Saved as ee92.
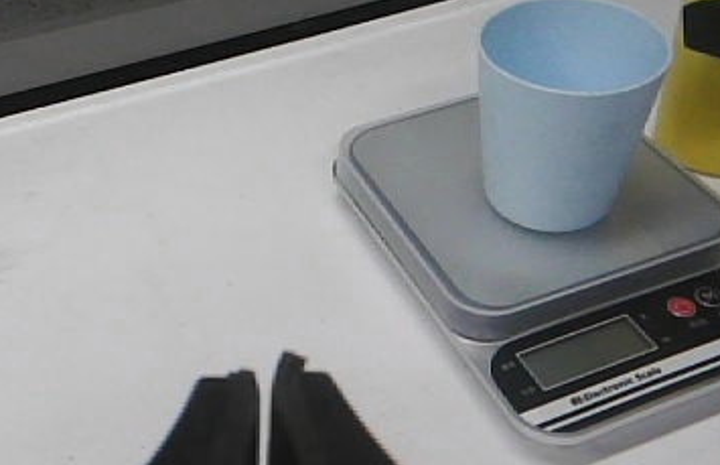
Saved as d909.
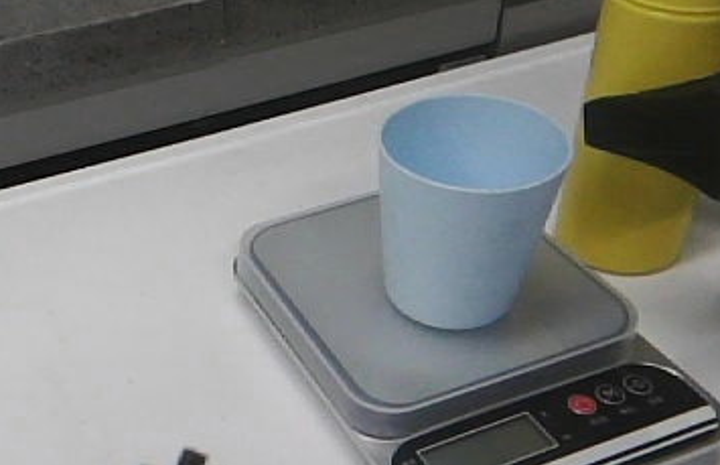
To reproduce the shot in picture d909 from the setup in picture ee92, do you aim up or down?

Up.

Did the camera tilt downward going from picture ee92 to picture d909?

No.

